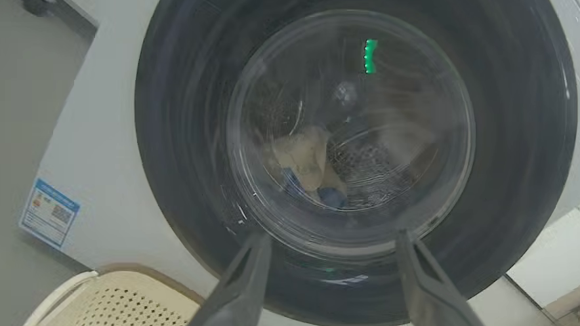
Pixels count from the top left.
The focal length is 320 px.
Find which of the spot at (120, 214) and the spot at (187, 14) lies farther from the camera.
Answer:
the spot at (120, 214)
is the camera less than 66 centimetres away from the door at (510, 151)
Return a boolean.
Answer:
true
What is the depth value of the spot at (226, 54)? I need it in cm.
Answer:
approx. 37.3 centimetres
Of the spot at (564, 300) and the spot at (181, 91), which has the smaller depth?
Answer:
the spot at (181, 91)
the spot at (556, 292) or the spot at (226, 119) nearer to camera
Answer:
the spot at (226, 119)
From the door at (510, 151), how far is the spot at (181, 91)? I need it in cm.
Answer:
approx. 37.0 centimetres
